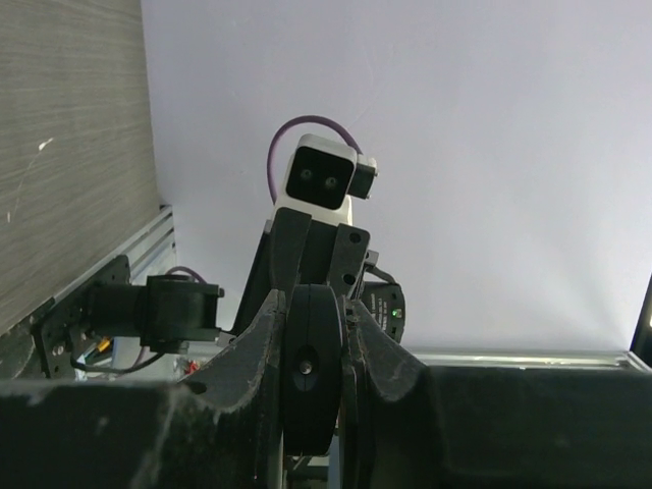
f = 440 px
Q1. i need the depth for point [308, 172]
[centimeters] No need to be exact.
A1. The depth is 31 cm.

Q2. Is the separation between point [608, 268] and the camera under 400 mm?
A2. nope

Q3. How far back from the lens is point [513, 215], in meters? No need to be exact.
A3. Approximately 0.81 m.

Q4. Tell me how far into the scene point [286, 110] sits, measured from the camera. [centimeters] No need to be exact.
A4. Its depth is about 74 cm.

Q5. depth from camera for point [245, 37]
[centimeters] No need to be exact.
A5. The camera is 70 cm from point [245, 37].

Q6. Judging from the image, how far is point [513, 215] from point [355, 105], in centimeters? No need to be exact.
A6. 36 cm

